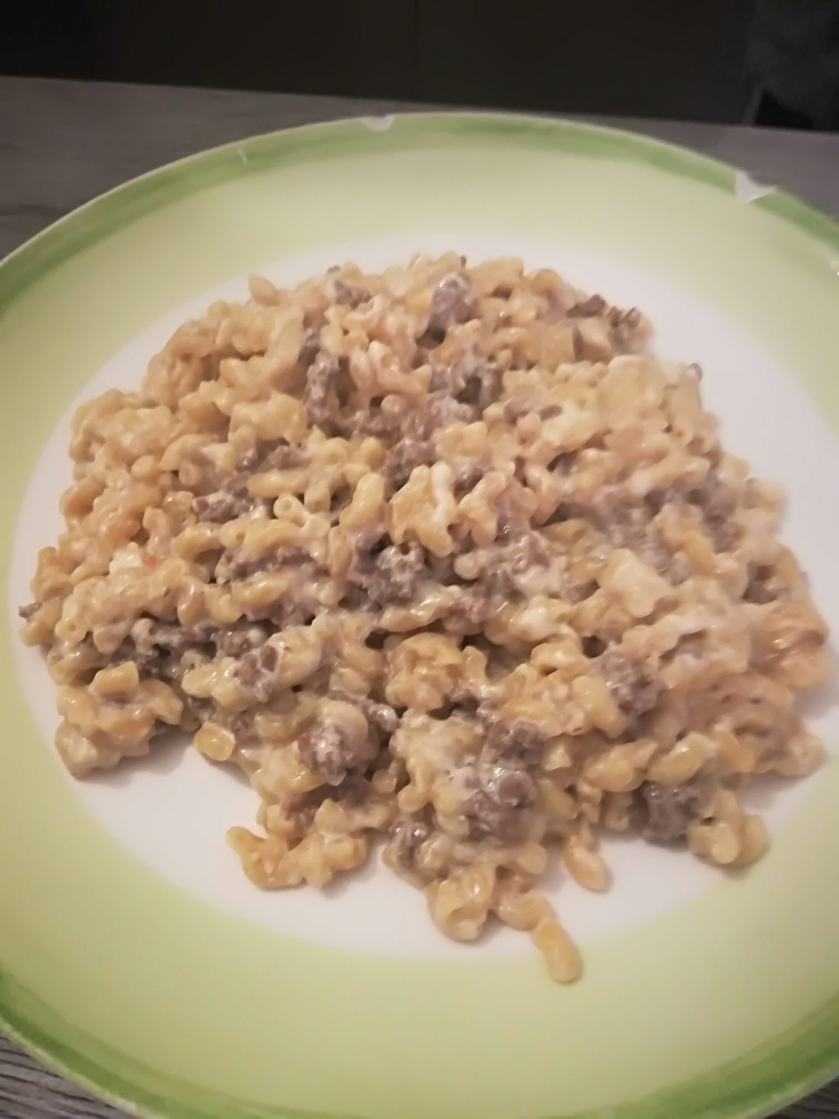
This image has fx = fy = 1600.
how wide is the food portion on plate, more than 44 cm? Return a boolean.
False
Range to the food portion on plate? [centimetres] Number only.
36.4
